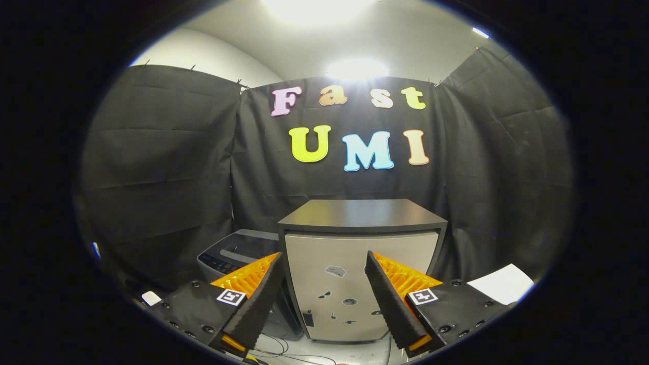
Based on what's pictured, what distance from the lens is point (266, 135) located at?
123.9cm

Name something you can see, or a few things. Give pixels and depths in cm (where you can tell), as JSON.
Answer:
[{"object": "boxy cabinet", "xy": [361, 270]}, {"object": "white sheet", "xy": [502, 283]}, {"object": "grey top-loading washing machine", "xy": [234, 254], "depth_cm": 57.4}]

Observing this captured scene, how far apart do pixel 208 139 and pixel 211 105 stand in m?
0.34

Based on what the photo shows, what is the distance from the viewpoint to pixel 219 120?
1.07m

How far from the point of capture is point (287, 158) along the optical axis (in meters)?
1.26

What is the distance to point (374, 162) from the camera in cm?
115.7

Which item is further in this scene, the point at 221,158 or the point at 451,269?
the point at 221,158

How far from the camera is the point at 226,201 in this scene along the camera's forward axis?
110.6 cm

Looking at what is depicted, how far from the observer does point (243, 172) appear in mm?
1197

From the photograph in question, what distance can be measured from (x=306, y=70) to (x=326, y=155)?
6.168 ft

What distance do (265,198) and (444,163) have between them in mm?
1387

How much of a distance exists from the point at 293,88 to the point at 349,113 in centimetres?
57.0

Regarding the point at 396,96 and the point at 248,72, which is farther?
the point at 248,72

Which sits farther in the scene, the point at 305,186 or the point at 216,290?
the point at 305,186

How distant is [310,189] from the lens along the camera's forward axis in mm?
1229

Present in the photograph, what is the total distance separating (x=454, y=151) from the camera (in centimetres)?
92.1

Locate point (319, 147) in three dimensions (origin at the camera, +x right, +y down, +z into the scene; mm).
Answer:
(-35, -300, 1244)

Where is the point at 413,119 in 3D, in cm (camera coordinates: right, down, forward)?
(69.3, -57.3, 110.9)
